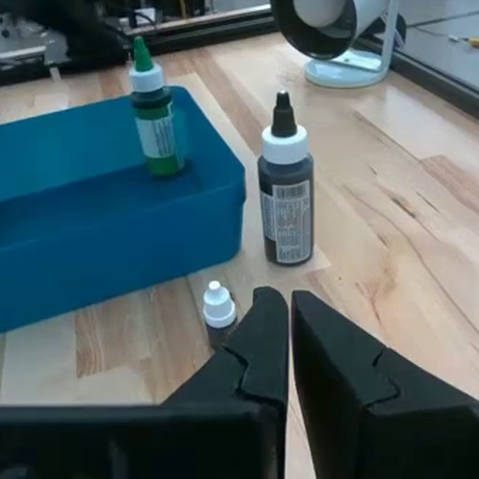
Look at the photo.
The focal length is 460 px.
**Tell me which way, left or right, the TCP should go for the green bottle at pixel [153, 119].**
Left.

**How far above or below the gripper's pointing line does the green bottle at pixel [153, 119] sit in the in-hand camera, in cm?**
Up by 0.4 cm.

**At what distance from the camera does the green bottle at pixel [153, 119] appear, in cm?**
38.8 cm.

